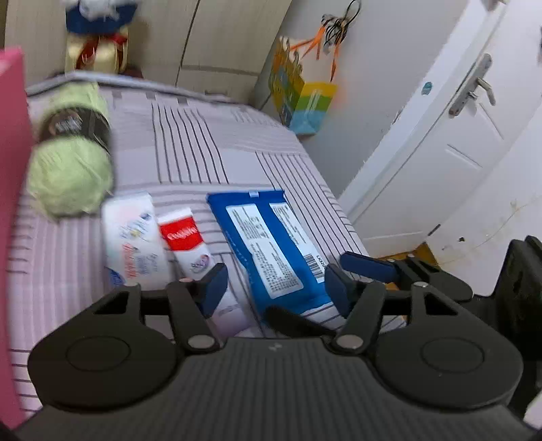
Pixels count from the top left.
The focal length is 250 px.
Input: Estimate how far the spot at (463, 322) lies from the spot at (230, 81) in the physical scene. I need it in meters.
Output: 1.080 m.
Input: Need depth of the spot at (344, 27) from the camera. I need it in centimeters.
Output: 57.3 cm.
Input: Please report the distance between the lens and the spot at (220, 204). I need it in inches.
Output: 8.8 in.
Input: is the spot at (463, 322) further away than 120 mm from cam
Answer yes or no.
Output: No.
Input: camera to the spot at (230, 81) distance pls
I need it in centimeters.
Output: 94.7 cm.
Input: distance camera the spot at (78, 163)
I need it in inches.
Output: 5.2 in.
